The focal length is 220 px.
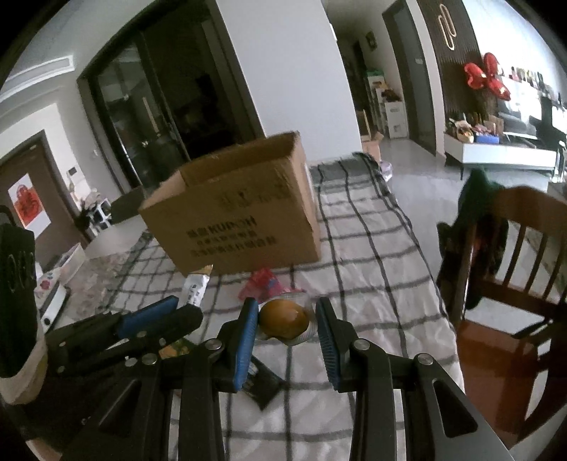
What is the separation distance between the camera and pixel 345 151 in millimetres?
1302

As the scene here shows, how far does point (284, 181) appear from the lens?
218mm

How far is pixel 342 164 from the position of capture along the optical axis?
526mm

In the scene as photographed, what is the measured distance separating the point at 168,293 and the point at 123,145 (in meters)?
2.008

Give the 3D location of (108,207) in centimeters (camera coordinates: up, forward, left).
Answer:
(38.7, 172.8, 188.8)

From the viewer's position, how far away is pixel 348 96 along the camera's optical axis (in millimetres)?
1059

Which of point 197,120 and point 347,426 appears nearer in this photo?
point 347,426

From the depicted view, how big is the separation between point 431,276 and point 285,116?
1.293 metres

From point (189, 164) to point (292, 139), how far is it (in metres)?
0.192

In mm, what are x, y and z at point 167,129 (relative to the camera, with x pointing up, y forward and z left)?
(915, 1384, 956)

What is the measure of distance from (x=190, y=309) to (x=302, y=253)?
18.9 cm

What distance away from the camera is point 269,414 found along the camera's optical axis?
6.20 inches

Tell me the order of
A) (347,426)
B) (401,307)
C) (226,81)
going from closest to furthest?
(347,426) → (401,307) → (226,81)

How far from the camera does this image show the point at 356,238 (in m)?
0.309

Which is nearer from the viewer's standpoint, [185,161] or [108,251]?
[108,251]

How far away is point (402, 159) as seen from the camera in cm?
218.1

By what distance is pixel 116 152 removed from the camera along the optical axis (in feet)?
4.847
